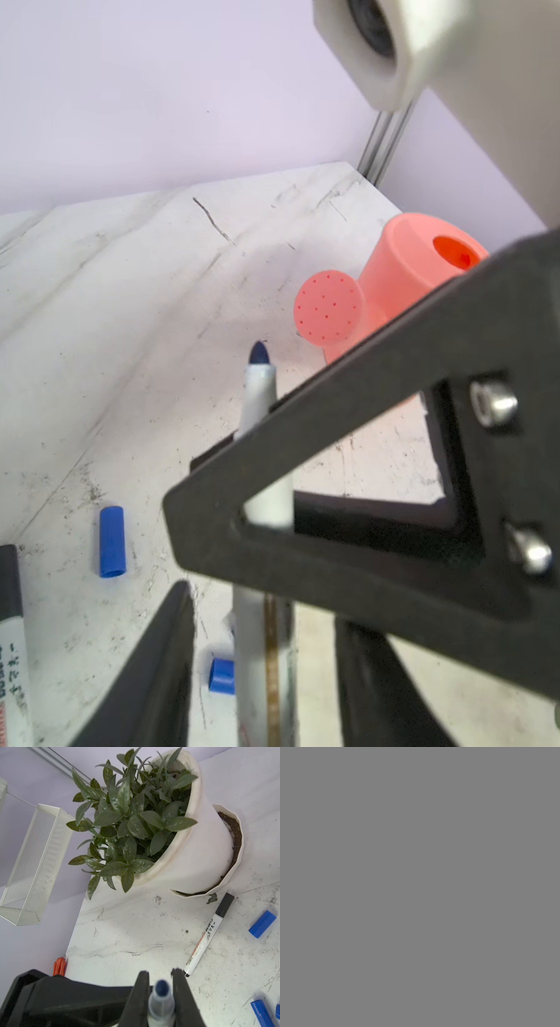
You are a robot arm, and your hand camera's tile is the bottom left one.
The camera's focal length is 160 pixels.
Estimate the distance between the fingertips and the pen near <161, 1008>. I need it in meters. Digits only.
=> 0.029
